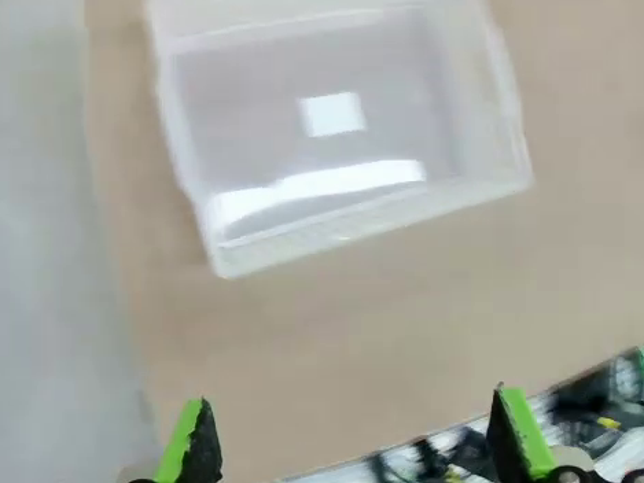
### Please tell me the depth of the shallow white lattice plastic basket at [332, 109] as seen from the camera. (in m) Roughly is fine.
0.44 m.

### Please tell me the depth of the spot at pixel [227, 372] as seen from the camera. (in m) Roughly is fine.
0.43 m.

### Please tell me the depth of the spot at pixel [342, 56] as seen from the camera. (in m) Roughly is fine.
0.44 m.

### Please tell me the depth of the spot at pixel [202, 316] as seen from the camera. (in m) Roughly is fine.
0.42 m.

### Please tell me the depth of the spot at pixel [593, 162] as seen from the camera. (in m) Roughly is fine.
0.54 m.

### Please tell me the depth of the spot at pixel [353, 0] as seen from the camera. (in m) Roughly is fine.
0.43 m.

